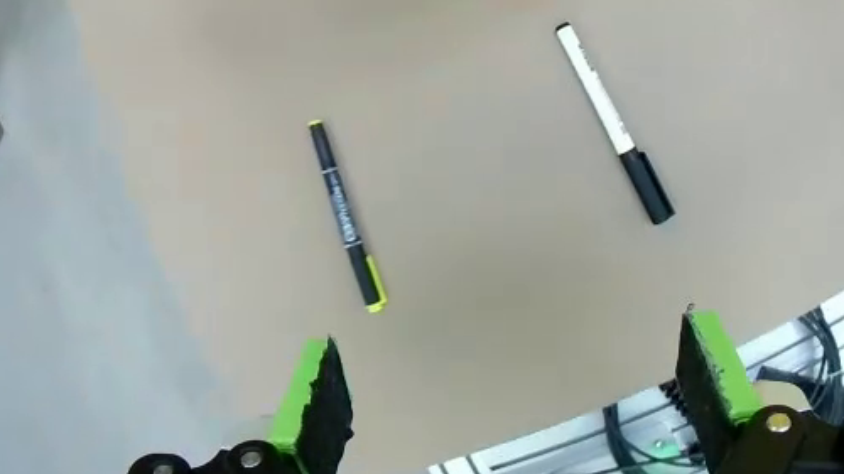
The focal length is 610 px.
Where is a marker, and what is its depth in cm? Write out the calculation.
Pixel: (635, 162)
Edges: (564, 24), (665, 219)
Span in pixels = sqrt((665 - 564)^2 + (219 - 24)^2) = 220 px
Actual span ≈ 13.6 cm
Distance = focal length * actual span / span in pixels = 610 * 13.6 / 220 = 37.7 cm
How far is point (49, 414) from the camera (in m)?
1.538
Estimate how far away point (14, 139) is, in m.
1.474
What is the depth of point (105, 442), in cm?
150.8
